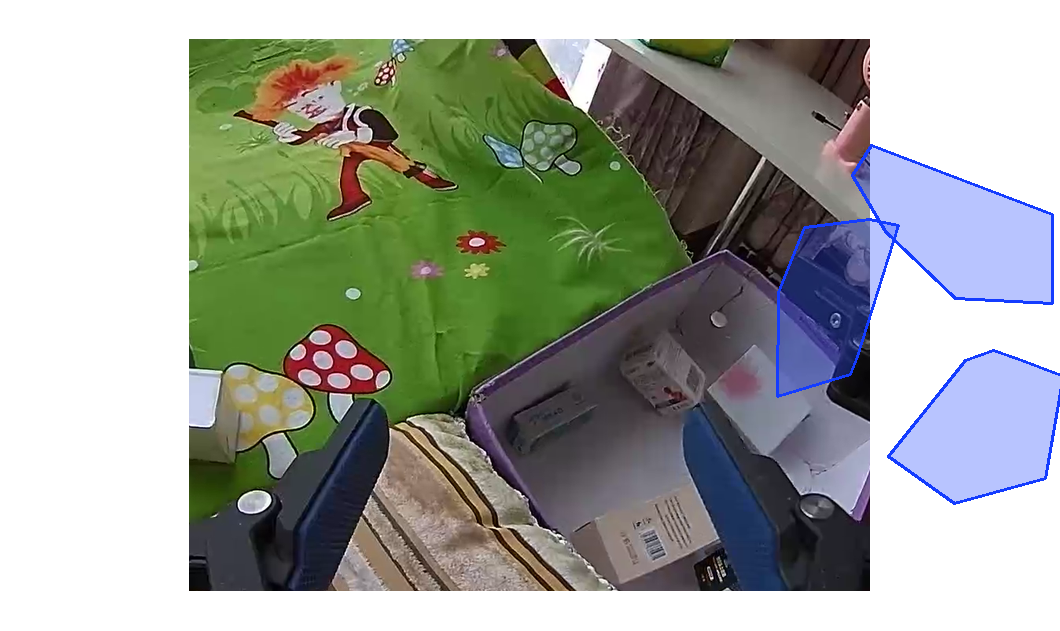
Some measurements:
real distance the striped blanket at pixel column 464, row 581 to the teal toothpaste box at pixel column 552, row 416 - 22.1 cm
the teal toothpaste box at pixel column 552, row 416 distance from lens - 36.9 cm
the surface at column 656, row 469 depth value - 39.0 cm
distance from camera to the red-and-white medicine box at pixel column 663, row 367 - 41.3 cm
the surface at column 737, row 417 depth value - 41.3 cm
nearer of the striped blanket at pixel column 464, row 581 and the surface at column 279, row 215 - the striped blanket at pixel column 464, row 581
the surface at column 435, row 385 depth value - 27.8 cm
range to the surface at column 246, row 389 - 24.0 cm
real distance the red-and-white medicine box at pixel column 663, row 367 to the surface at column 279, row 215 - 34.0 cm
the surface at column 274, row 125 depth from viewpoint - 40.3 cm
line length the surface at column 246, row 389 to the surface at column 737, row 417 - 39.5 cm
